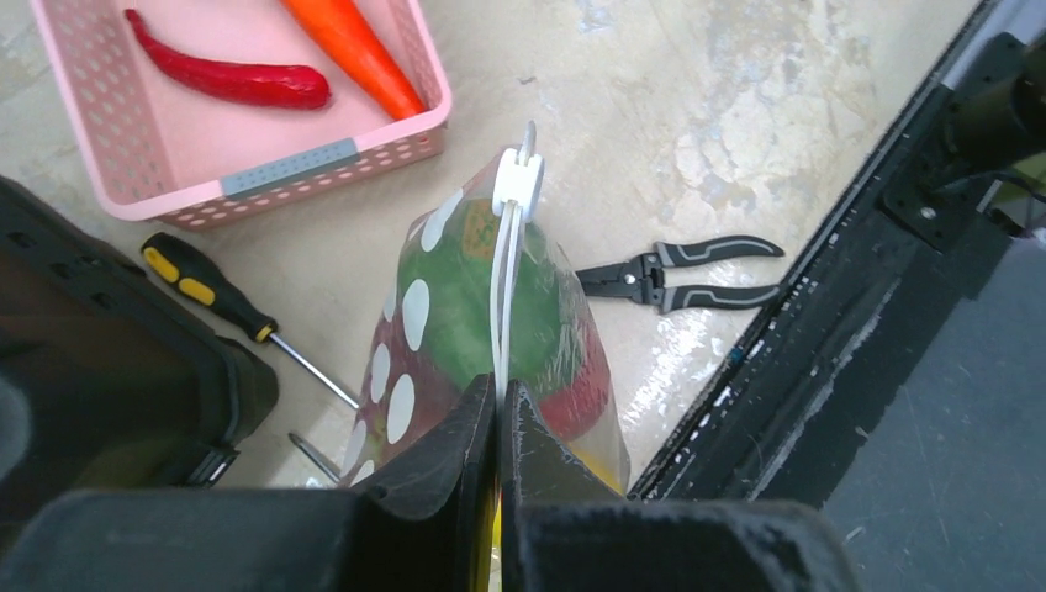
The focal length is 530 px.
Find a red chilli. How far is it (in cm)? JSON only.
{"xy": [263, 85], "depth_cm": 36.8}
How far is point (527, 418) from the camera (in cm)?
10.7
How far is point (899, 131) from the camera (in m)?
0.443
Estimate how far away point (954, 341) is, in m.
0.422
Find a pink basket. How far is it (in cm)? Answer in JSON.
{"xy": [197, 160], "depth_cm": 38.5}
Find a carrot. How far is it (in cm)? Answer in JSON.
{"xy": [368, 70], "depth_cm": 37.7}
